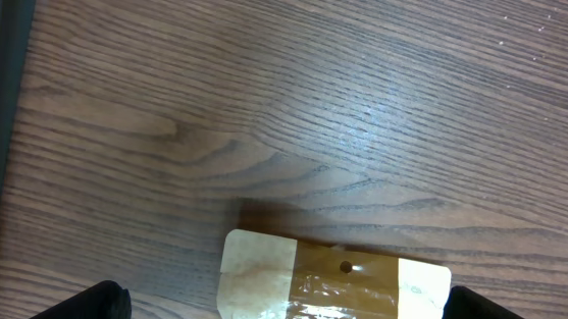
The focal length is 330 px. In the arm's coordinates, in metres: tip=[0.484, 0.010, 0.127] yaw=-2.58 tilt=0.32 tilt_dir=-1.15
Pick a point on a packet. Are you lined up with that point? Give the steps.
Packet: at (323, 306)
Going straight down, the gripper lands at: (274, 206)
Offset right in the image ≈ 0.029 m
Offset up in the image ≈ -0.052 m
Image right, in the arm's axes = (cos(yaw), sin(yaw)) = (cos(-2.58), sin(-2.58)) = (-0.846, -0.533)
Image up, in the arm's axes = (-sin(yaw), cos(yaw)) = (0.533, -0.846)
Move = offset right × image right + offset up × image up = 0.029 × (-0.846, -0.533) + (-0.052) × (0.533, -0.846) = (-0.052, 0.029) m
Goal = tip + move = (0.484, 0.010) + (-0.052, 0.029) = (0.432, 0.039) m
Length of the move = √((-0.052)² + 0.029²) = 0.060 m
Lined up (within 0.02 m)? 0.060 ≥ 0.02, so no
